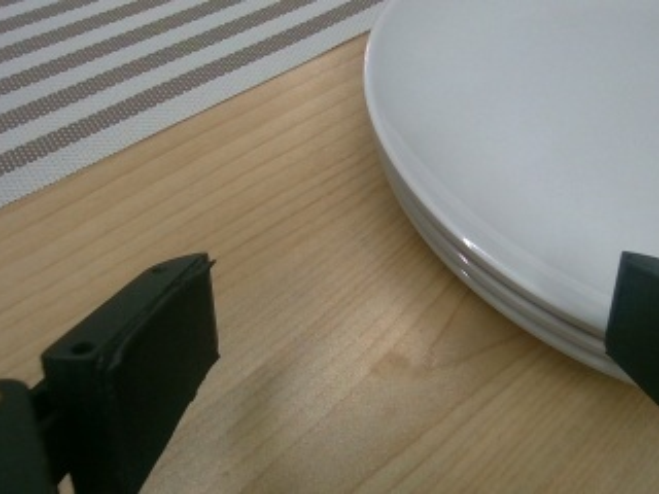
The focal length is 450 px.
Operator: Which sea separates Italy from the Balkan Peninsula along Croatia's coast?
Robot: The Adriatic Sea lies between Italy and Croatia's coast.
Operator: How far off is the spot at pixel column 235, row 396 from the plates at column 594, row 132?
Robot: 15.5 cm
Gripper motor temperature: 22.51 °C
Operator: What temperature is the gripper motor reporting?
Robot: 22.51 °C
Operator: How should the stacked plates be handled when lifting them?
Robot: Gently, keeping them level
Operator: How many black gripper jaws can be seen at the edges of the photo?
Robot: Two
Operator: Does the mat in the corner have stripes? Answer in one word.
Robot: Yes
